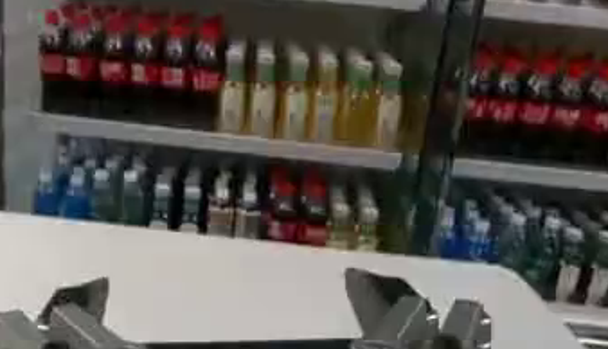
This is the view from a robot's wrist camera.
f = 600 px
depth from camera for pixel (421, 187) 1.3 metres.
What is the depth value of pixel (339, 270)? 0.6 metres.
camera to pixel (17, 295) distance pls 0.5 metres.
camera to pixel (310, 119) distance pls 1.4 metres.
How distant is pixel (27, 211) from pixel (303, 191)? 0.7 metres.
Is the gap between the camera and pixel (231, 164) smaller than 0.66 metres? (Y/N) N.
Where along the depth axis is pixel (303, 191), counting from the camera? 1.4 metres.
